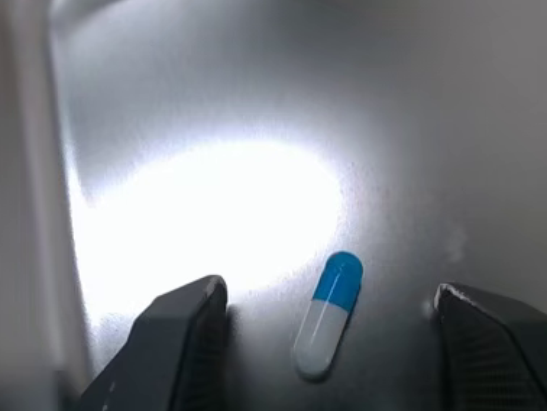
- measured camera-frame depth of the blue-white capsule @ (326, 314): 0.104 meters.
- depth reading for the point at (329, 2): 0.138 meters.
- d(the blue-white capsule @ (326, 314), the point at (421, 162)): 0.040 meters.
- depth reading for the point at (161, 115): 0.125 meters.
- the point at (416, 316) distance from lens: 0.107 meters.
